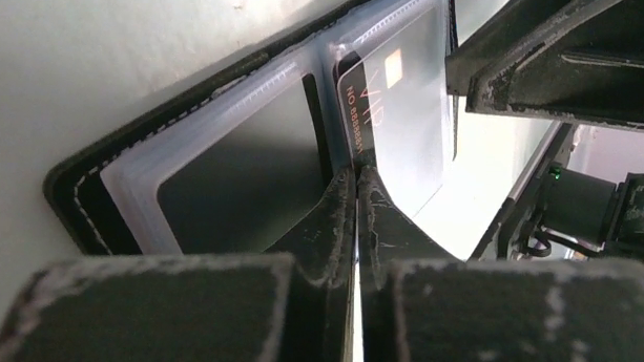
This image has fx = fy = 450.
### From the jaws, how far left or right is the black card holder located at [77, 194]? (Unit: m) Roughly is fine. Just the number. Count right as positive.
-0.05

